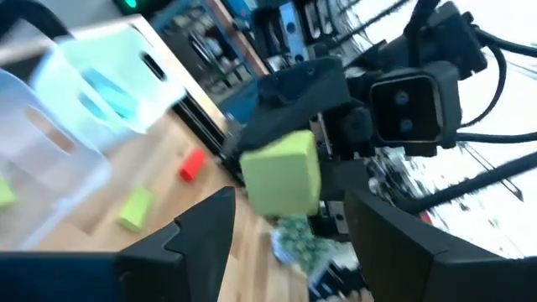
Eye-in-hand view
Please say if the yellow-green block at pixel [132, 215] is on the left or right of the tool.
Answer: Left
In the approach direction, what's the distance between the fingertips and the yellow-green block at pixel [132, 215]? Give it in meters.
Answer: 0.221 meters
